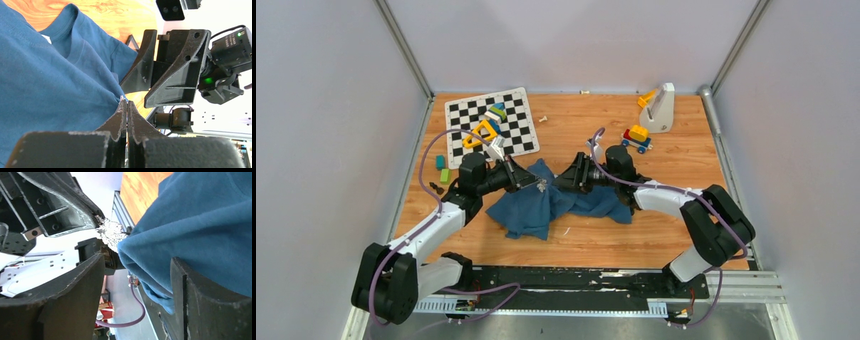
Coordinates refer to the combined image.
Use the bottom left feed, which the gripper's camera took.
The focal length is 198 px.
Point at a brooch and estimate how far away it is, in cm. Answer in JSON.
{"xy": [110, 232], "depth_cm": 16.3}
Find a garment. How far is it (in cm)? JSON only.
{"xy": [237, 217], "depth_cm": 13.7}
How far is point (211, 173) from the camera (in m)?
0.170
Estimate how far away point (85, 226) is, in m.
0.174
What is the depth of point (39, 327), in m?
0.060
